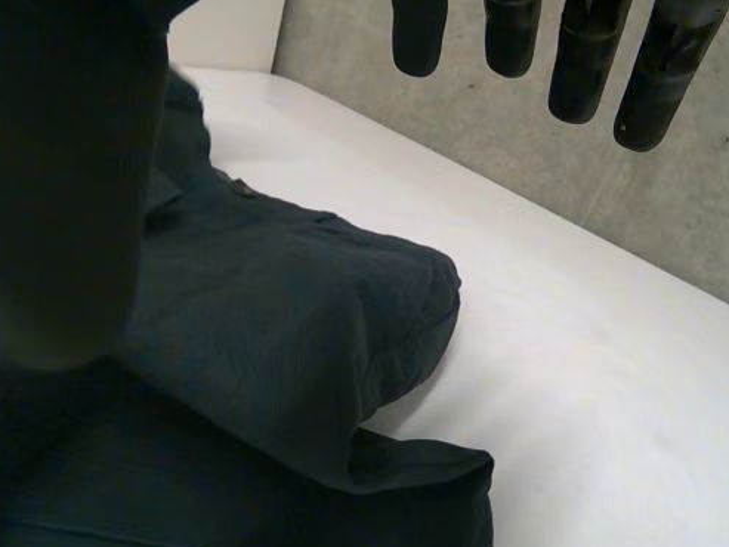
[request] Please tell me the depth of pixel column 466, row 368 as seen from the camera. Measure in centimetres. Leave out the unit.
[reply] 38.2
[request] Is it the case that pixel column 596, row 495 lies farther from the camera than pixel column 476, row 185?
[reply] No.
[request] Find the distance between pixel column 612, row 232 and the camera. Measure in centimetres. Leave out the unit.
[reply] 68.0
